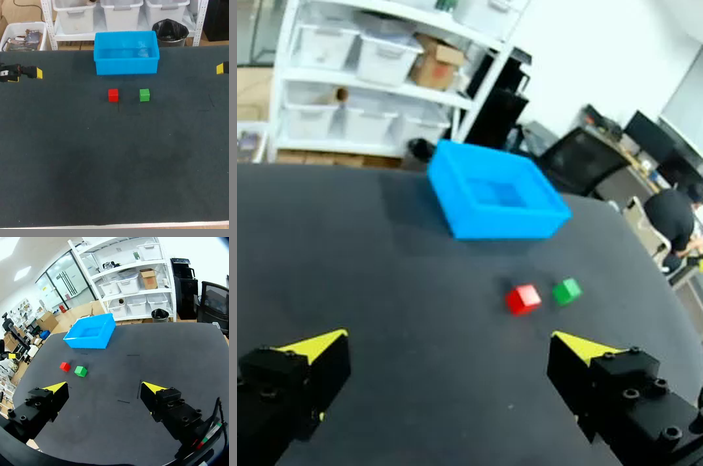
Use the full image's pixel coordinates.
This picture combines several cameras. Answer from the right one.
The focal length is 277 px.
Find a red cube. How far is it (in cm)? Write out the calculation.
Pixel: (523, 299)
Edges: (507, 306), (537, 293)
Apparent size = √((537 - 507)² + (306 - 293)²) = 33 px
Physical size ≈ 4.5 cm
Distance from the camera = focal length · physical size / apparent size = 277 · 4.5 / 33 = 37.8 cm
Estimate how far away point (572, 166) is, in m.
1.366
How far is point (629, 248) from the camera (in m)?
0.698
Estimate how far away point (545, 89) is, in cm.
205.5
